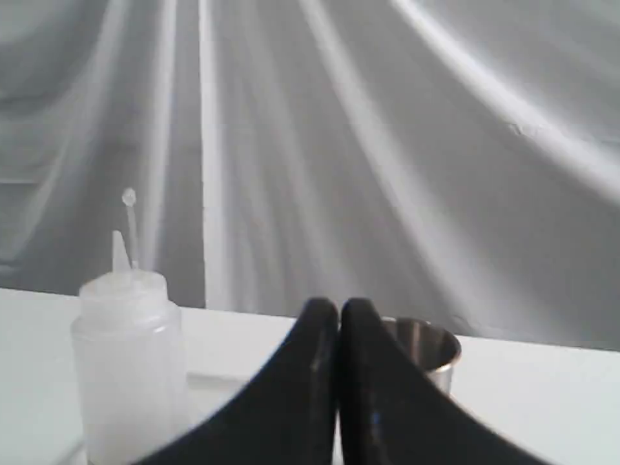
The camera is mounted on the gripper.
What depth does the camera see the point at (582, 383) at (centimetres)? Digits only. 61.4
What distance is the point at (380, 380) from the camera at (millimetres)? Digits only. 82
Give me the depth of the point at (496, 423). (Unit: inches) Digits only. 21.2
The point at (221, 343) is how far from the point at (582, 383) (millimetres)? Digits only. 404
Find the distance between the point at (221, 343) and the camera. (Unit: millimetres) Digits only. 692
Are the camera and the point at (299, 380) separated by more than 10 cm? no
